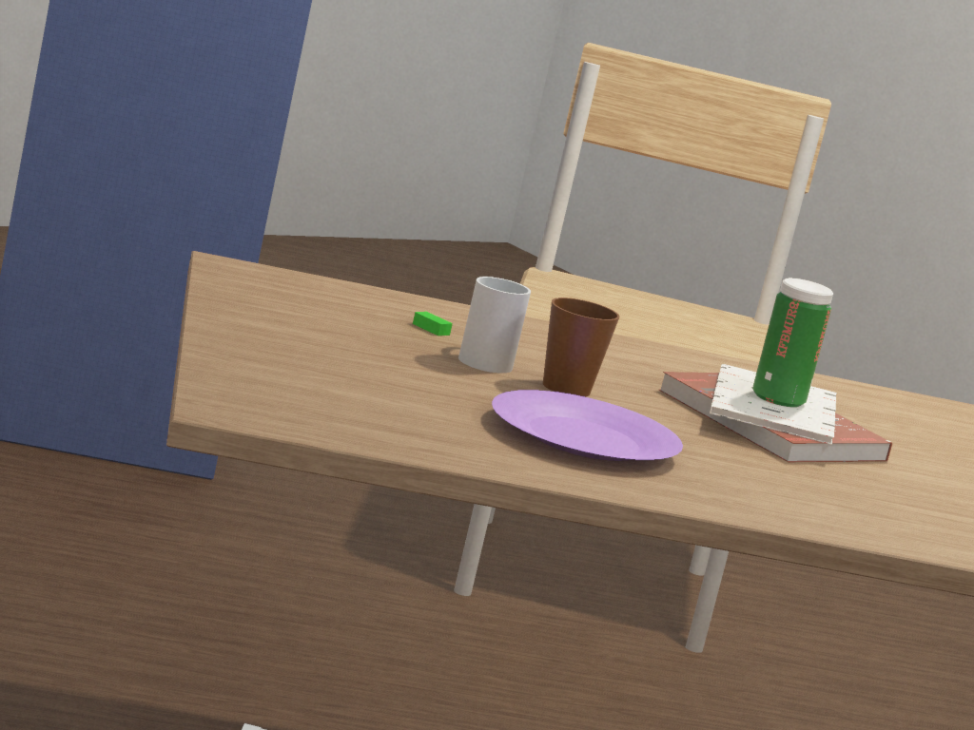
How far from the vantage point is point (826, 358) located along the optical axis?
5891 millimetres

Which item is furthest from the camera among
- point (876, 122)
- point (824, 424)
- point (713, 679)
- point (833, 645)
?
point (876, 122)

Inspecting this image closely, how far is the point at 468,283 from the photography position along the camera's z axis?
6.17 meters

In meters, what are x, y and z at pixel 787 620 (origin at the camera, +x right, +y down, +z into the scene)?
(0.505, 0.430, 4.366)

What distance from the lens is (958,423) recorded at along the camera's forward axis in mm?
3422

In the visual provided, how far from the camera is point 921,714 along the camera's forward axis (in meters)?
4.08

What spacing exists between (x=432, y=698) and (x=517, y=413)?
0.86 m

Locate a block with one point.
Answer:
(432,323)

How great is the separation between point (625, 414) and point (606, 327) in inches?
4.77

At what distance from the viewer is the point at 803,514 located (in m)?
2.87

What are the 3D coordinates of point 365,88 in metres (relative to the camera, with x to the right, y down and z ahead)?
(-0.291, -0.664, 6.228)

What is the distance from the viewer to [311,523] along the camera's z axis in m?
4.30

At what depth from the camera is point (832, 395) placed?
3.27 meters

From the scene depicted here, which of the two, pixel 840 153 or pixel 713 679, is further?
pixel 840 153

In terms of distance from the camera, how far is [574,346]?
310.1cm

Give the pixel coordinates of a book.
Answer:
[770,415]

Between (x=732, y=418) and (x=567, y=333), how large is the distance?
22.2 centimetres

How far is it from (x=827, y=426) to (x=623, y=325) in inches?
41.03

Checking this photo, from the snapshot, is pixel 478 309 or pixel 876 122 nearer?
pixel 478 309
